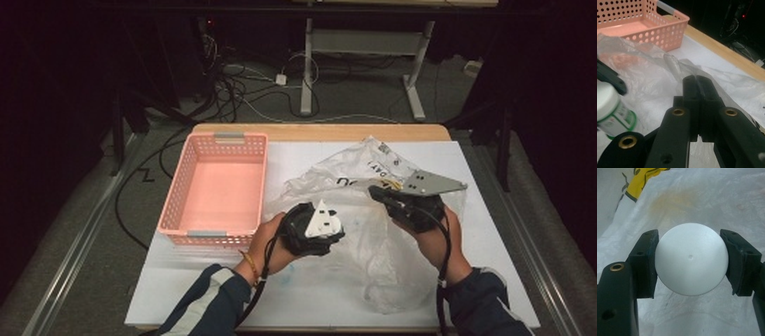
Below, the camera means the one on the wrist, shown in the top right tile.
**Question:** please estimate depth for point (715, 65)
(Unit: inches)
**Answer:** 15.6 inches

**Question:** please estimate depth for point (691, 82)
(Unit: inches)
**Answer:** 4.0 inches

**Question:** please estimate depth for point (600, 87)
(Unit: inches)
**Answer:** 5.7 inches

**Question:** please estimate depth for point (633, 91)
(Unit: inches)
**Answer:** 11.6 inches

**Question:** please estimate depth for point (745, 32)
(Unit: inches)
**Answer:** 67.9 inches

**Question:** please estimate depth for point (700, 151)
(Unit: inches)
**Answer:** 9.1 inches

